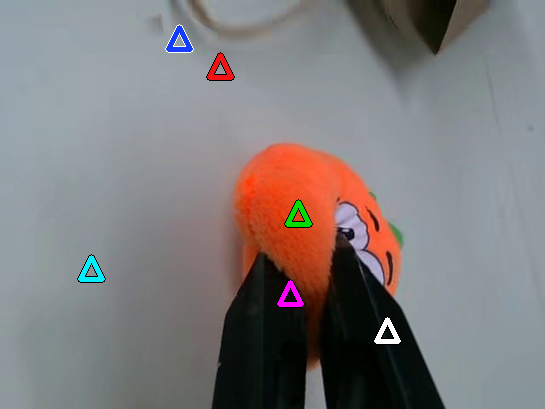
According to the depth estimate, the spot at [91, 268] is 11.4 centimeters from the camera.
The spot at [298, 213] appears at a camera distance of 7.3 centimeters.
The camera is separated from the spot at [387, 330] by 6.2 centimeters.
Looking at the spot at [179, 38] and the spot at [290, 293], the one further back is the spot at [179, 38].
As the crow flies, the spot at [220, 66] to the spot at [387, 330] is 12.8 centimeters.
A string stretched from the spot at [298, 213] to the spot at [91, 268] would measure 8.1 centimeters.
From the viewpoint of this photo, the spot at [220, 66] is 14.8 centimeters away.
